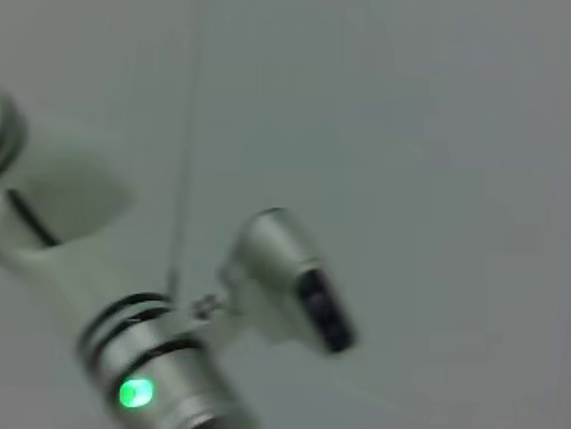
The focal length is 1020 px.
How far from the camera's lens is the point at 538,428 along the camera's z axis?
32.68 inches

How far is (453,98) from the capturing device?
812mm

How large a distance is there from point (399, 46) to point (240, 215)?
179mm

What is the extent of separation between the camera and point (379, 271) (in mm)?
810

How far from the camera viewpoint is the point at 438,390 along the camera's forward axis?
0.820m

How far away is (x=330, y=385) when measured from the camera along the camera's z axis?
80.9 cm

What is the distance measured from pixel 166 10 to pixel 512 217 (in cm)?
31.5

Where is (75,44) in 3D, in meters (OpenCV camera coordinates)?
(-0.158, -0.127, 0.766)

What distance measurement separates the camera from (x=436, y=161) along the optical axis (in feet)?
2.666

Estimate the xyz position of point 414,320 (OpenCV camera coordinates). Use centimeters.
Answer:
(10.2, 8.4, 81.6)

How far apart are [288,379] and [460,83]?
268mm

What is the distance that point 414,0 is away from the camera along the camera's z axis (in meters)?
0.804

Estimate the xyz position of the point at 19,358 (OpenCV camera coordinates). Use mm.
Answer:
(-206, 112, 779)

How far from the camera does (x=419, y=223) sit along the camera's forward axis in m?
0.813

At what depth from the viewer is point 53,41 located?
0.763m

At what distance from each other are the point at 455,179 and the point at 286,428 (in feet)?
0.778

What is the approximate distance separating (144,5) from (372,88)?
7.30 inches

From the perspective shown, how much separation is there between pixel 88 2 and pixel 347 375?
0.350 meters
